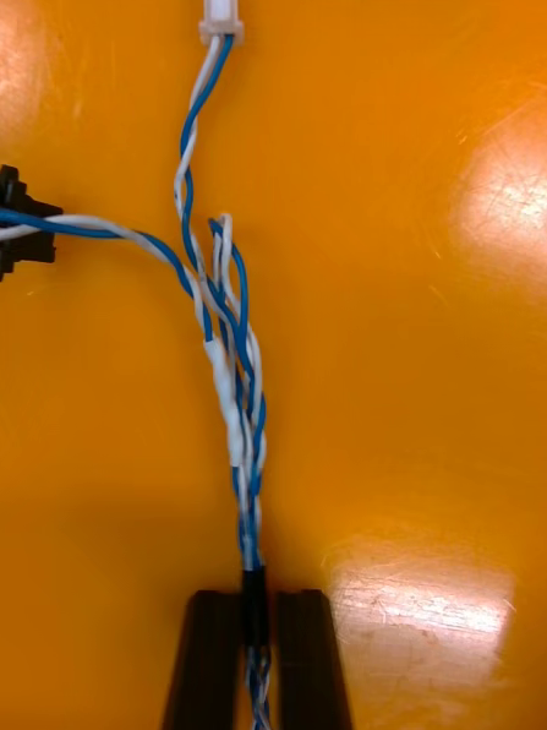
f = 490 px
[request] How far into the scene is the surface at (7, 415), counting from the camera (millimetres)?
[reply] approx. 83mm
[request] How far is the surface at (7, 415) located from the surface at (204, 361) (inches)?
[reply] approx. 1.4in
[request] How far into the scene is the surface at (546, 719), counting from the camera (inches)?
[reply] approx. 4.6in
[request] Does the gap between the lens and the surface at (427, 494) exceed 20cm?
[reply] no
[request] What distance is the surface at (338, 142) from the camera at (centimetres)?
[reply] approx. 7.4cm
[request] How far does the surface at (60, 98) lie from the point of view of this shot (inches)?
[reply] approx. 2.7in
